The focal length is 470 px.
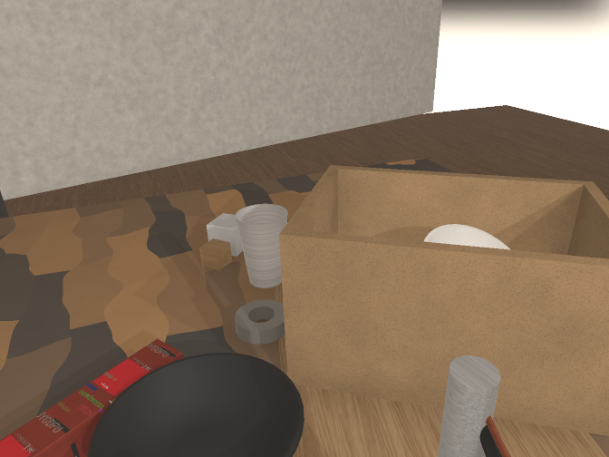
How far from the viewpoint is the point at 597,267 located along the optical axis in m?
0.344

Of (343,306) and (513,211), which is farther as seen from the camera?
(513,211)

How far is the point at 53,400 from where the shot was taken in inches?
18.86

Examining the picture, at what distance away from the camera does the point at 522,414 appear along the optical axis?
42.0cm

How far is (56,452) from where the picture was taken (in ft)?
1.275

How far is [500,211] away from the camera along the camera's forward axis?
53.5 cm

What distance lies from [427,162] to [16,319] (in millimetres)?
893

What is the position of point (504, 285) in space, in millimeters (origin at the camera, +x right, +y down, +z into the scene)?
(162, 46, 371)

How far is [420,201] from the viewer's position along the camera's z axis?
0.557 meters

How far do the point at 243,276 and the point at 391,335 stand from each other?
31.0cm

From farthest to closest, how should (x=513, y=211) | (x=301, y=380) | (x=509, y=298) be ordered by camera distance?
(x=513, y=211), (x=301, y=380), (x=509, y=298)

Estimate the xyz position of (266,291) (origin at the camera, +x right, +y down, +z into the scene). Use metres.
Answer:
(-0.050, 0.086, 0.643)

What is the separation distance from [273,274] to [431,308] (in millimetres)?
283

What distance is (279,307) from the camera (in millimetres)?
570

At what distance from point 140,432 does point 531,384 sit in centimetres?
34.5

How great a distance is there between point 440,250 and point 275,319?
0.798 ft

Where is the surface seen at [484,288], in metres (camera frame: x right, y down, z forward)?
(0.148, 0.050, 0.377)

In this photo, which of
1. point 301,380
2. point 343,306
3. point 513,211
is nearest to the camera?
point 343,306

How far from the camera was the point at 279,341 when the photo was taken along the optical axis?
1.781 feet

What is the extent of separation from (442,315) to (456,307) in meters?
0.014

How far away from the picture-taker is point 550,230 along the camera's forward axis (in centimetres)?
52.8
